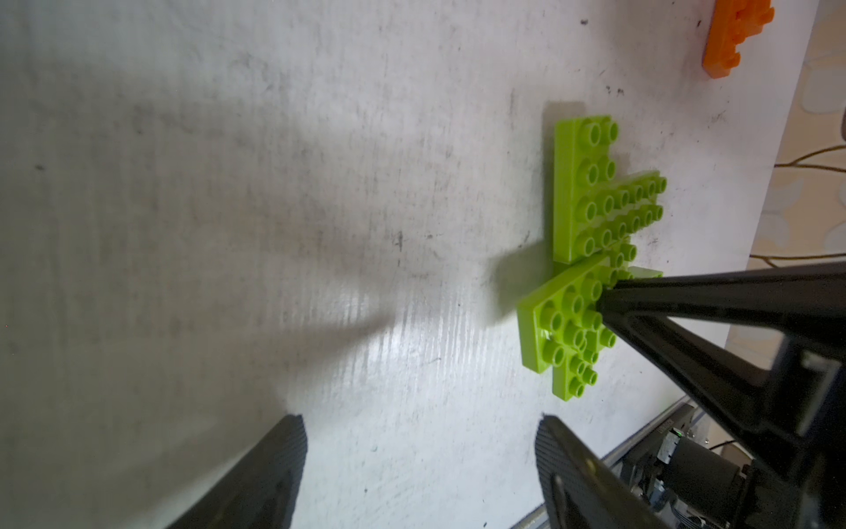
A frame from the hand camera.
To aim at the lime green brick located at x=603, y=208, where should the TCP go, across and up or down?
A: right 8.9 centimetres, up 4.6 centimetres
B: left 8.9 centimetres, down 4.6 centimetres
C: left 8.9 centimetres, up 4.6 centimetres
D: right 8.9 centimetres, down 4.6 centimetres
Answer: A
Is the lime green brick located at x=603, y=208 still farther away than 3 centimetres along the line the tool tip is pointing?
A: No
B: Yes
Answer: B
